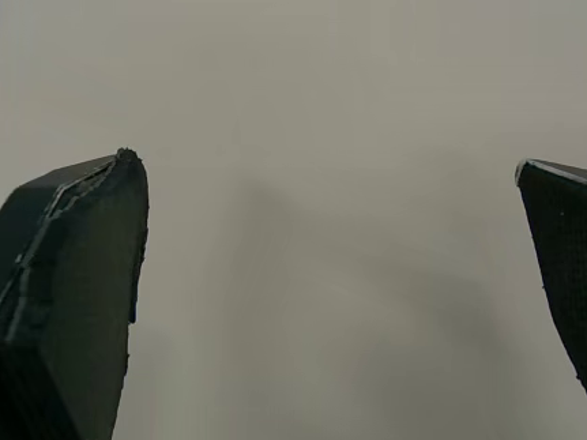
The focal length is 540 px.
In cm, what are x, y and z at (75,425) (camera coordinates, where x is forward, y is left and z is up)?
(6.4, 2.6, -2.4)

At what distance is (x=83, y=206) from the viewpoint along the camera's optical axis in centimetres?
6.9

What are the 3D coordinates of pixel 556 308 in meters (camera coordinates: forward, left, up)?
(0.086, -0.043, -0.014)

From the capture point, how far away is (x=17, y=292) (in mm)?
58

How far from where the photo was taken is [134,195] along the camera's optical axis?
3.56 inches

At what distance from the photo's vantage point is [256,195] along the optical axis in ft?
0.466

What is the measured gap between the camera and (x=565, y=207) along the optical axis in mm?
83

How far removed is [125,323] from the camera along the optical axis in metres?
0.084

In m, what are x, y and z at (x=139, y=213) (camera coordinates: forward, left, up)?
(0.093, 0.027, 0.001)

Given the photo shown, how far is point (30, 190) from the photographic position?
7.1 cm

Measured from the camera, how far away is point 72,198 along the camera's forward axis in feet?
0.227

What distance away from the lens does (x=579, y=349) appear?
0.079 metres
